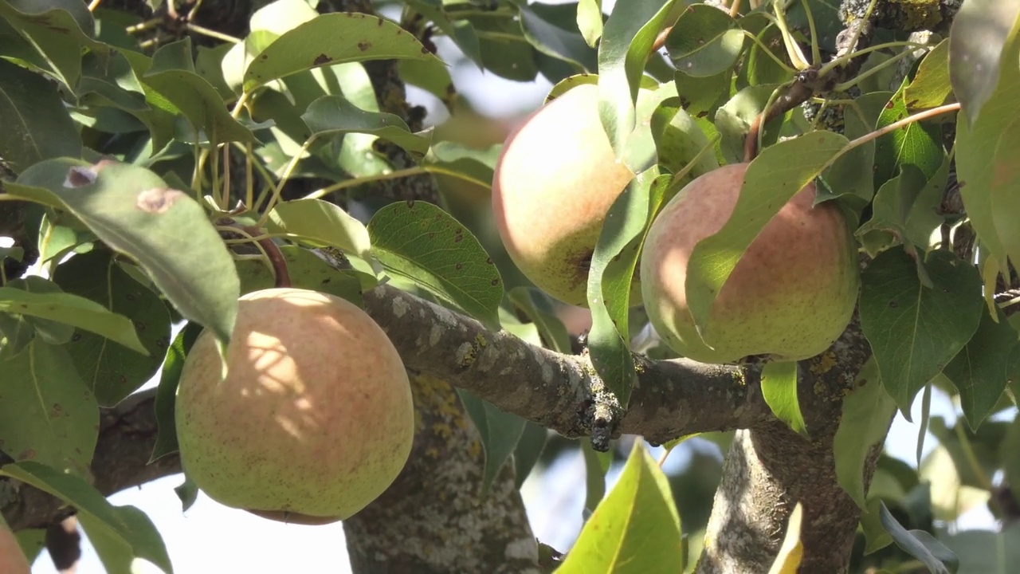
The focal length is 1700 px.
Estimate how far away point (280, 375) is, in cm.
50.0
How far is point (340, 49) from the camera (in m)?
0.58
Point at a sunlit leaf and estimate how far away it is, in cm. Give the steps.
Location: (147, 232)
Edge pixels: (49, 160), (237, 297)
Span in pixels = √((237 − 49)² + (297 − 160)²) = 233 px
Actual span ≈ 6.0 cm
Depth = focal length × actual span ÷ span in pixels = 1700 × 6.0 ÷ 233 = 43.8 cm
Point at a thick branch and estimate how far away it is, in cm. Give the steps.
Location: (564, 375)
Edge pixels: (368, 311), (769, 418)
Span in pixels = √((769 − 368)² + (418 − 311)²) = 415 px
Actual span ≈ 15.2 cm
Depth = focal length × actual span ÷ span in pixels = 1700 × 15.2 ÷ 415 = 62.3 cm
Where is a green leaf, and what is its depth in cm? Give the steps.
Location: (618, 280)
Edge pixels: (608, 388), (634, 178)
Span in pixels = √((634 − 608)² + (388 − 178)²) = 212 px
Actual span ≈ 6.6 cm
Depth = focal length × actual span ÷ span in pixels = 1700 × 6.6 ÷ 212 = 52.9 cm
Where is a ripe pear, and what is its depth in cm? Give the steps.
Location: (296, 409)
Edge pixels: (182, 451), (404, 370)
Span in pixels = √((404 − 182)² + (451 − 370)²) = 236 px
Actual span ≈ 7.0 cm
Depth = focal length × actual span ÷ span in pixels = 1700 × 7.0 ÷ 236 = 50.4 cm
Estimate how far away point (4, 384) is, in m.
0.55
